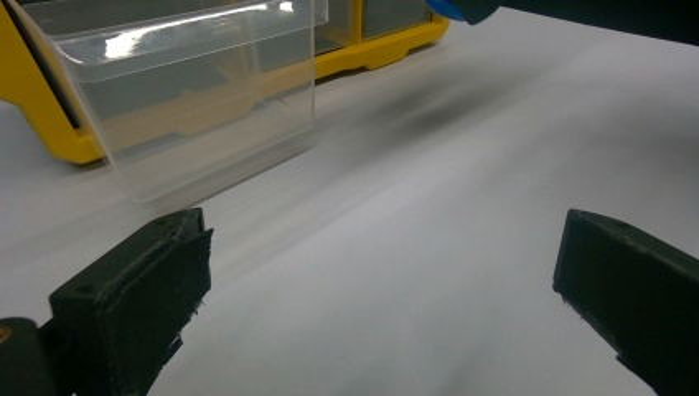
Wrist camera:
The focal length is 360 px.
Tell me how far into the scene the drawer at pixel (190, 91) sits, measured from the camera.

Looks like 17.1 centimetres.

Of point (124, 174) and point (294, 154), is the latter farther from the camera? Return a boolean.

True

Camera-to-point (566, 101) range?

Maybe 32.2 centimetres.

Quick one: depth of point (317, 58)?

32.2 centimetres or so.

